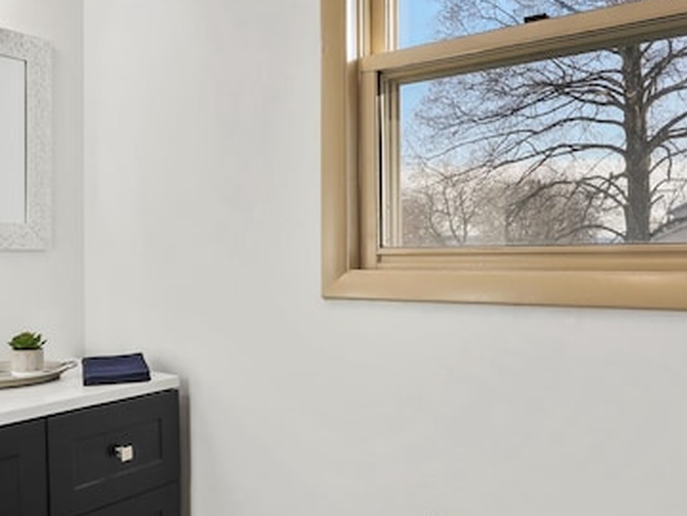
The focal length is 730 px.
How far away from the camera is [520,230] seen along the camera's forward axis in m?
1.53

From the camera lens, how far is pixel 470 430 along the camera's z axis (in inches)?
59.2

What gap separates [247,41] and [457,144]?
60 centimetres

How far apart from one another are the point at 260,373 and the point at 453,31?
920 mm

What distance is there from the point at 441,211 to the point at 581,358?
0.44 metres

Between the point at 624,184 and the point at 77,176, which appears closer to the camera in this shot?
the point at 624,184

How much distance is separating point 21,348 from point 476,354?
43.9 inches

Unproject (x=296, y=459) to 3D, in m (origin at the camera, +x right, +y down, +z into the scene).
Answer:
(-0.11, 0.48, 1.75)

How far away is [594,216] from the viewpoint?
144cm

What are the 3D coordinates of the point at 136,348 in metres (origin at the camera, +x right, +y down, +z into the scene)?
(-0.59, 0.26, 2.06)

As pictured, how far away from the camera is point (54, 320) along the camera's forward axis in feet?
6.92

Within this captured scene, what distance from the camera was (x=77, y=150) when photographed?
2171 mm

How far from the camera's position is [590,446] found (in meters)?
1.37

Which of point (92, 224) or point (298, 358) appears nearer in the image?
point (298, 358)

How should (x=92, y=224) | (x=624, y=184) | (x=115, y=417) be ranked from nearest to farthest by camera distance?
1. (x=624, y=184)
2. (x=115, y=417)
3. (x=92, y=224)

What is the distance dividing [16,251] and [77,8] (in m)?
0.76

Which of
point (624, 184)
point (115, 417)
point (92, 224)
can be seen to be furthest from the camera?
point (92, 224)

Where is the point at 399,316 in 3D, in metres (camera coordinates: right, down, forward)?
(0.12, 0.12, 1.58)

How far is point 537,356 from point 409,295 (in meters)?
0.29

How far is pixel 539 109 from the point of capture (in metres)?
1.50

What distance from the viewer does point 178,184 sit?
76.9 inches

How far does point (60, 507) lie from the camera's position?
1.60 m

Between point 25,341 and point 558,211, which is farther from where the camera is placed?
point 25,341
